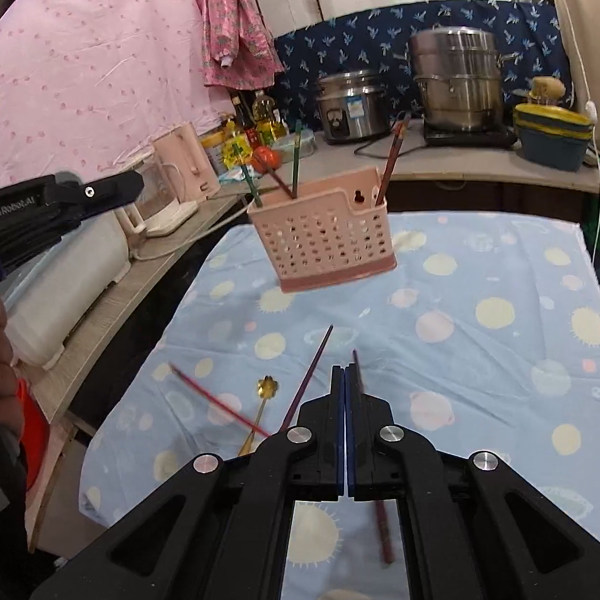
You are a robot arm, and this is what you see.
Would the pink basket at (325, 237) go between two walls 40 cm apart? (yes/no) yes
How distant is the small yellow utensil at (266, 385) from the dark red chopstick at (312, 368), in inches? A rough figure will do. about 2 in
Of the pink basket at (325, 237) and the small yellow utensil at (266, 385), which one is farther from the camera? the pink basket
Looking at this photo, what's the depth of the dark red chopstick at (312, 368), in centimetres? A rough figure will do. about 35 cm
